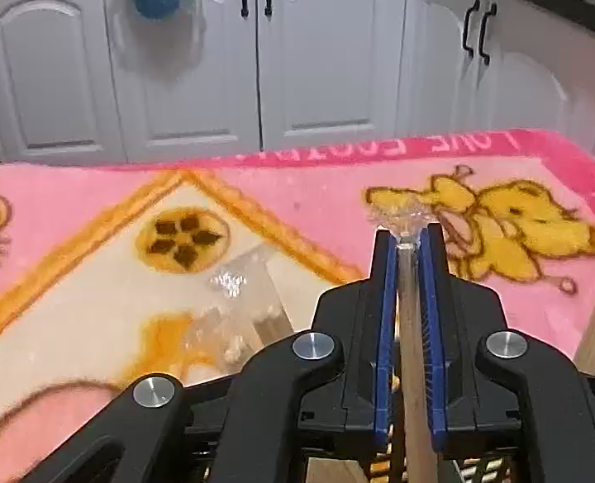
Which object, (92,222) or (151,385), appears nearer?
(151,385)

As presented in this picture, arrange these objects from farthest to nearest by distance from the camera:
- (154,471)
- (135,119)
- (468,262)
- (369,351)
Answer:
1. (135,119)
2. (468,262)
3. (369,351)
4. (154,471)

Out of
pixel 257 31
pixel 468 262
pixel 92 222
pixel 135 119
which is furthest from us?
pixel 135 119

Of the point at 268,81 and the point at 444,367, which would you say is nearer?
the point at 444,367

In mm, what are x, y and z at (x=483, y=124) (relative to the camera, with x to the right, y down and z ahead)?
(375, -234, 966)

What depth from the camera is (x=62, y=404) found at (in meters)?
0.320

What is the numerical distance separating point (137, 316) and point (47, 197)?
0.213m

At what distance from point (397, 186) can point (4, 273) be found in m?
0.403

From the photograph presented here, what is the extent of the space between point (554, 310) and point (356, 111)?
1.168 m

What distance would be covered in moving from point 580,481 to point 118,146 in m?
1.513

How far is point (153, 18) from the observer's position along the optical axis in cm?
114.1

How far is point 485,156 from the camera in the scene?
56.5 cm

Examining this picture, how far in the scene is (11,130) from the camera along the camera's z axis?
4.357 feet

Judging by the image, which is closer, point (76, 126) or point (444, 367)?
point (444, 367)

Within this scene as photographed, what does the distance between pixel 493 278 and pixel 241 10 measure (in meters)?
1.073

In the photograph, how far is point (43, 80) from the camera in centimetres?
125.5

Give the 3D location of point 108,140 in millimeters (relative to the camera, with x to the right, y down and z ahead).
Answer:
(-563, -267, 1411)

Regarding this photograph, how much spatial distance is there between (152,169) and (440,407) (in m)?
0.527

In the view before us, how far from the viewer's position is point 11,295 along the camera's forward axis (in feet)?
1.311

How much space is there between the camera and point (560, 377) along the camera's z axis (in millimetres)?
69

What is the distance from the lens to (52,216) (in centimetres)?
48.4

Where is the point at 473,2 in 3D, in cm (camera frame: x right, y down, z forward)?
(35.0, -48.1, 90.6)

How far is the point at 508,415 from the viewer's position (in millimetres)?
70
